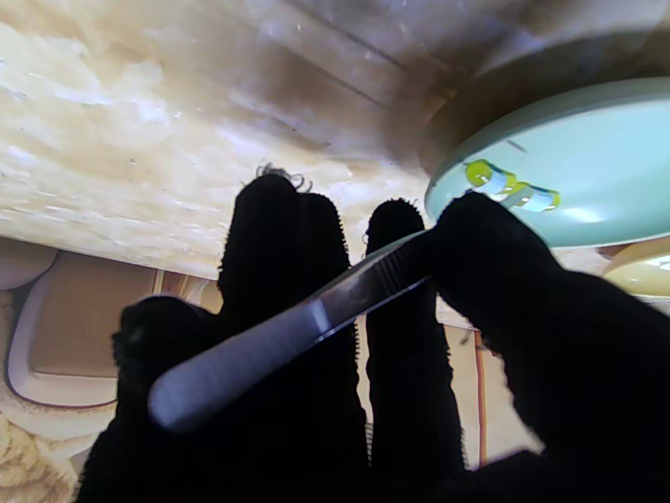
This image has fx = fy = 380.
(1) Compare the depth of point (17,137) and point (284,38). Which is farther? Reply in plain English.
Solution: Point (17,137) lies farther out.
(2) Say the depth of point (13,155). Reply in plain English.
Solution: It's 18.4 centimeters away.
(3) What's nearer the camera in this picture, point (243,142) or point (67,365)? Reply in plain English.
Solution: Point (243,142) is the nearer one.
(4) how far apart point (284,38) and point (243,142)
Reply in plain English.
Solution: Around 5.9 centimeters.
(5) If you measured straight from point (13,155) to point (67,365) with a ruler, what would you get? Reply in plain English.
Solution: Somewhere around 19.3 centimeters.
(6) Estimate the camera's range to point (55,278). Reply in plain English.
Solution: The camera is 32.6 centimeters from point (55,278).
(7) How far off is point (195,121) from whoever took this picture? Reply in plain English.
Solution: That's 14.5 centimeters.
